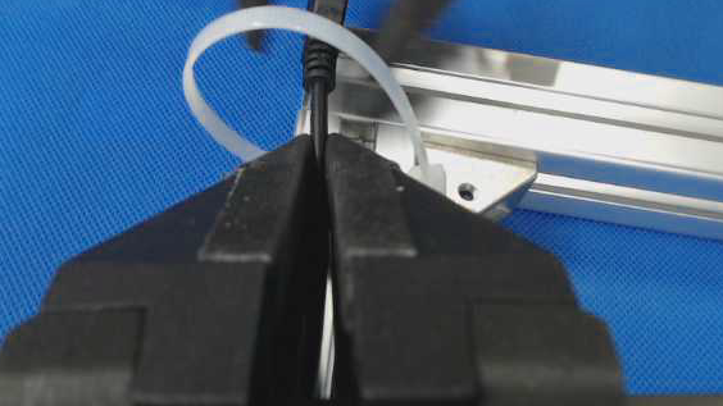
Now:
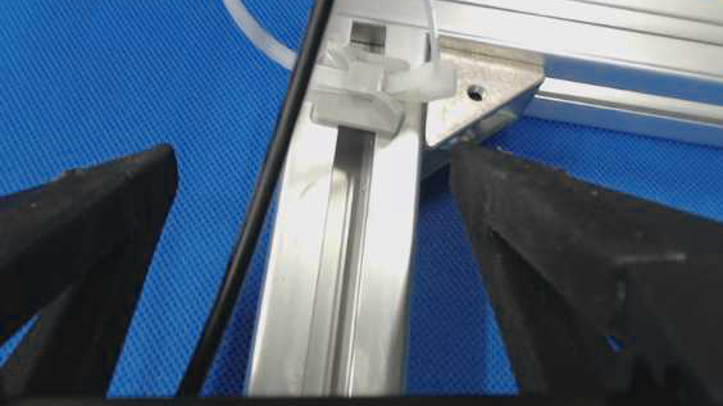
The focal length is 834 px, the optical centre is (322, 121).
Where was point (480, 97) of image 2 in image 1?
[471, 196]
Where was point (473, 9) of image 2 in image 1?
[464, 104]
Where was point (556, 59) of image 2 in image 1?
[547, 156]
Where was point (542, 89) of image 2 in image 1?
[537, 182]
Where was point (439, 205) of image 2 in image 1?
hidden
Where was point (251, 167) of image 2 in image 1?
hidden
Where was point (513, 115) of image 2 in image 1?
[506, 210]
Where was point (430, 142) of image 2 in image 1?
hidden
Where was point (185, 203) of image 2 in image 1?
hidden
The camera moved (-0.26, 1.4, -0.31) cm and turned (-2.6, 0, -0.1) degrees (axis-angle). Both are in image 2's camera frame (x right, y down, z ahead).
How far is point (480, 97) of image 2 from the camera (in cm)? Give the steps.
In image 1: (471, 196)
Lens distortion: small
Without the rotation = (471, 196) rotated by (2.6, 0, 0.1) degrees = (470, 158)
Parallax in y = 158 - 97 = 61 px
Pixels from centre = 158 - 121 = 37 px
Depth = (focal length * move down - pixels from centre * move ahead) / parallax = (834 * 1.4 - 37 * (-0.31)) / 61 = (1167.6 - (-11.47)) / 61 = 1179.07 / 61 = 19.3 cm
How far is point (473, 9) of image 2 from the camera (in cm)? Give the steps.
In image 1: (464, 104)
Lens distortion: small
Without the rotation = (464, 104) rotated by (2.6, 0, 0.1) degrees = (464, 66)
Parallax in y = 66 - 9 = 57 px
Pixels from centre = 66 - 121 = -55 px
Depth = (focal length * move down - pixels from centre * move ahead) / parallax = (834 * 1.4 - (-55) * (-0.31)) / 57 = (1167.6 - 17.05) / 57 = 1150.55 / 57 = 20.2 cm
